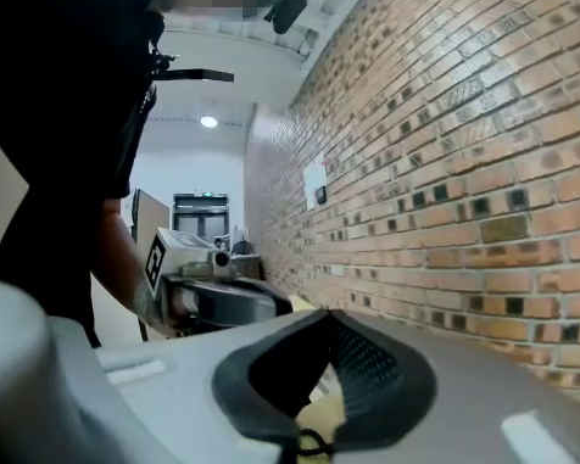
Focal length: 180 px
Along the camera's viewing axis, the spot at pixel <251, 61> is 45 in out.
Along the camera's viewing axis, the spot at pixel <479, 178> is 11 in out.
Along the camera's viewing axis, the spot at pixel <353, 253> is 31 in out.
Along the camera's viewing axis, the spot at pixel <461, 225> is 13 in out.
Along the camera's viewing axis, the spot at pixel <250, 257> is 112 in out.
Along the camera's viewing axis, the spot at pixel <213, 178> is 202 in out.
